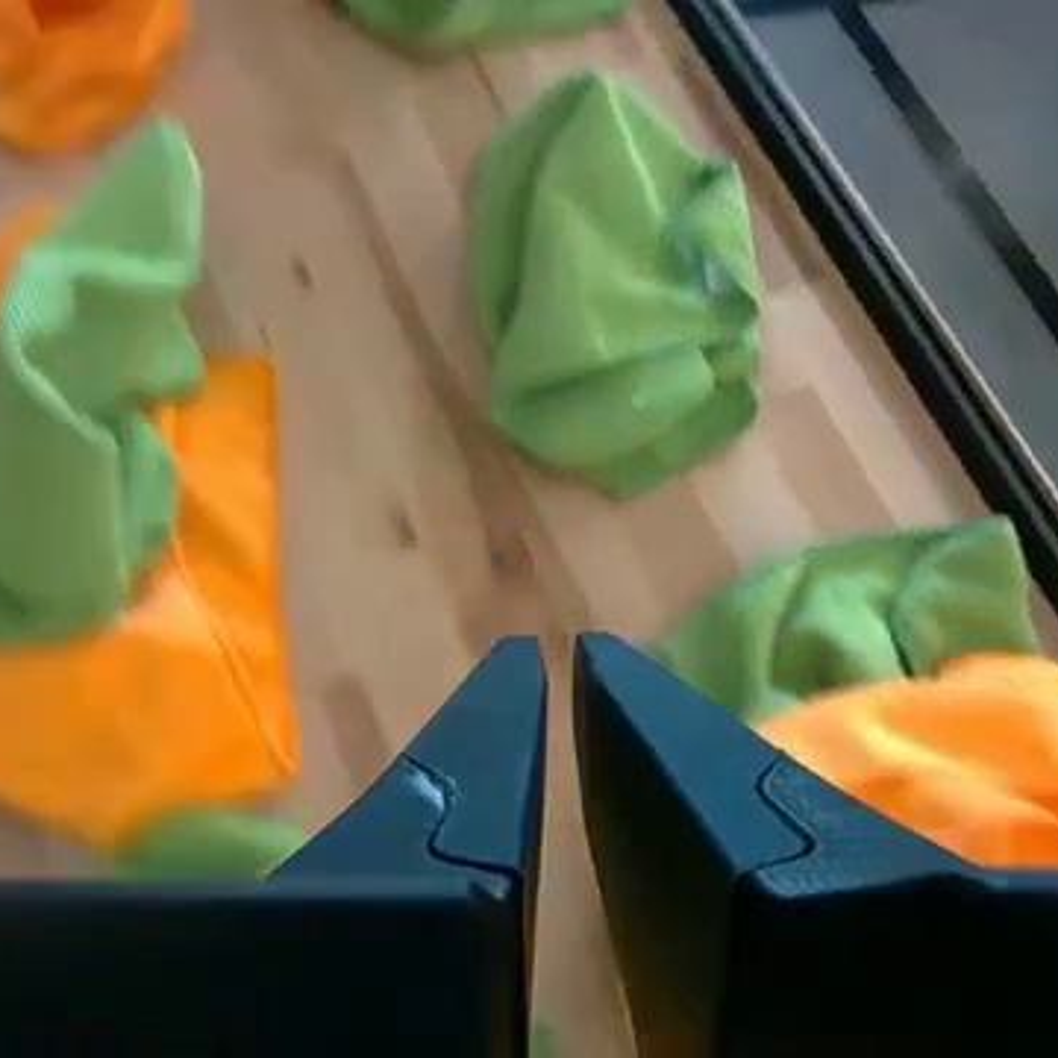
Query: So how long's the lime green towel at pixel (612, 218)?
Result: The longest measurement of the lime green towel at pixel (612, 218) is around 190 millimeters.
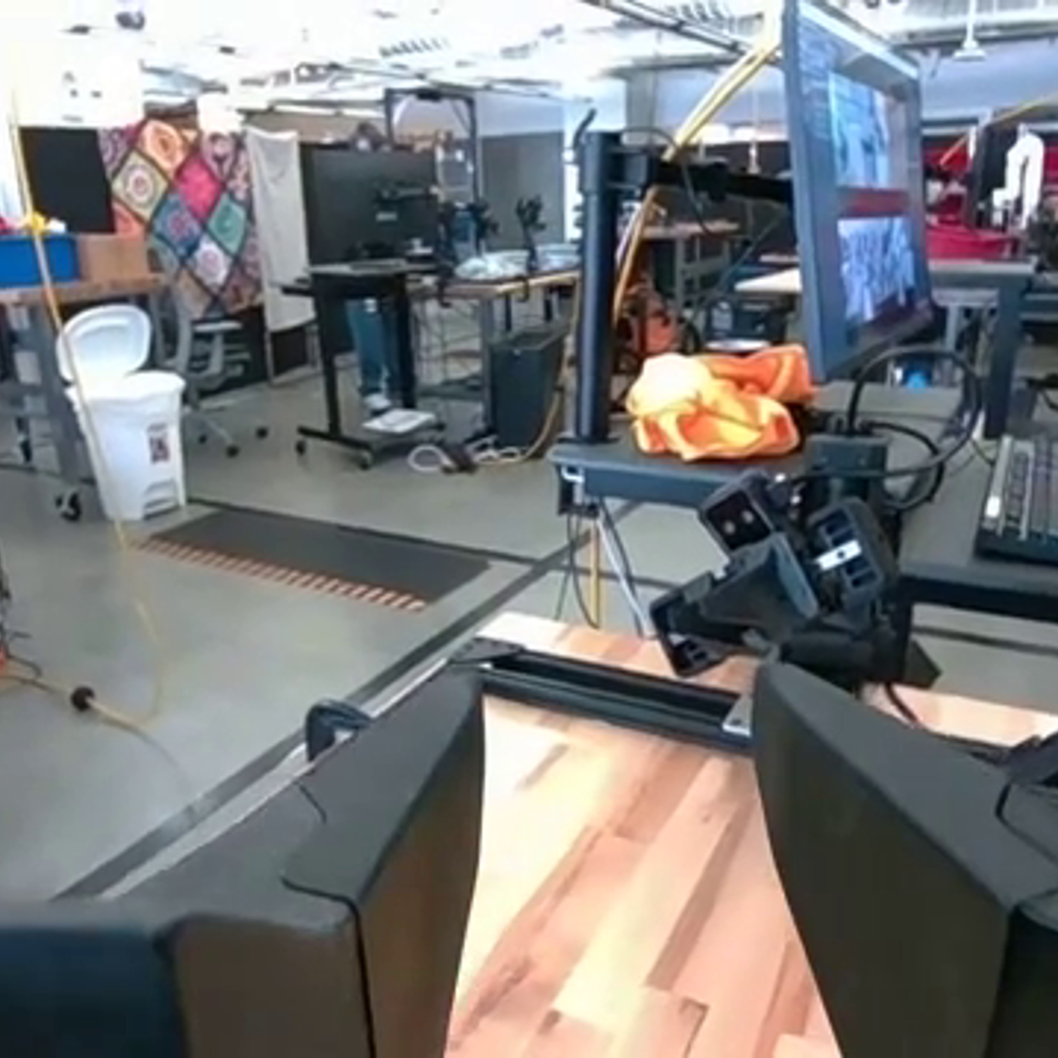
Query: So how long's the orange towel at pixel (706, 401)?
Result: The longest measurement of the orange towel at pixel (706, 401) is around 239 millimeters.
